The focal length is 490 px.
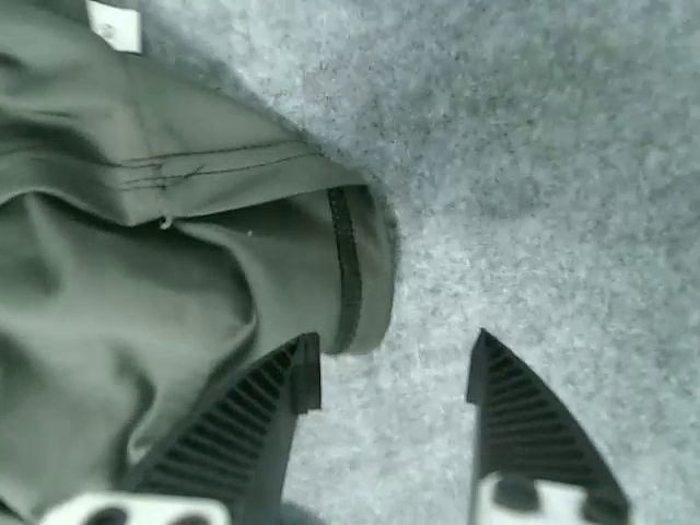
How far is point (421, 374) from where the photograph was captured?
0.181 m

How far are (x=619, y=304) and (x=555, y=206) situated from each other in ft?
0.137

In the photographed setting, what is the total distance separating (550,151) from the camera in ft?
0.513

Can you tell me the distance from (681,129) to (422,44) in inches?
3.29

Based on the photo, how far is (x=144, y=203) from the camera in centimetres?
14.6

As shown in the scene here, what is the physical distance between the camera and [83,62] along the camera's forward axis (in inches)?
5.59

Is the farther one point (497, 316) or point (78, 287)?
point (497, 316)

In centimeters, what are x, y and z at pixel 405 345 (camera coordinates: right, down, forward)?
(2.1, 2.9, 17.9)

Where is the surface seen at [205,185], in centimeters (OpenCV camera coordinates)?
(-4.4, -2.4, 15.1)

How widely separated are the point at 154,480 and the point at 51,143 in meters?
0.113

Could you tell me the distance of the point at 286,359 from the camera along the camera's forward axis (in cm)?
12.2

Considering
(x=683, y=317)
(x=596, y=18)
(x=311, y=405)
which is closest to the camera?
(x=311, y=405)

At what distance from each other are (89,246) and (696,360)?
201 millimetres

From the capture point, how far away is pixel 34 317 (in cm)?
14.2

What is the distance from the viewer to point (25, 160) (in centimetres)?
14.3

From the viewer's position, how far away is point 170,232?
0.502 feet

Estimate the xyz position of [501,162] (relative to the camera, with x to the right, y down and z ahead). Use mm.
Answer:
(49, -32, 158)

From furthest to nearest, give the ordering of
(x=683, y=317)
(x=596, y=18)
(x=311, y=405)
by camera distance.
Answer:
1. (x=683, y=317)
2. (x=596, y=18)
3. (x=311, y=405)

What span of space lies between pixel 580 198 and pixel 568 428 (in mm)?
92

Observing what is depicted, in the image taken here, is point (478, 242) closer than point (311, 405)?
No

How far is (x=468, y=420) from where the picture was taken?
0.184m

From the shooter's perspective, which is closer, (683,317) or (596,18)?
(596,18)

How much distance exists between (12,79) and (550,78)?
0.161 meters
